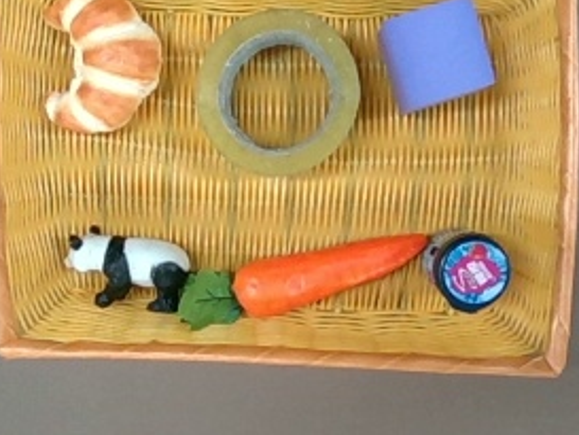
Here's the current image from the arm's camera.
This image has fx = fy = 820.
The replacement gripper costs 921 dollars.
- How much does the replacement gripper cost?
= The replacement gripper costs 921 dollars.
- what is distance of the tray seen at (249,181) to the camera
[centimeters] No need to be exact. Just the number.
= 61
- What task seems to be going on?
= It looks like a setup for picking or sorting assorted objects in a basket, though no action is visible.
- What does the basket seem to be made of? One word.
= Wicker
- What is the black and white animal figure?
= It is a toy panda.
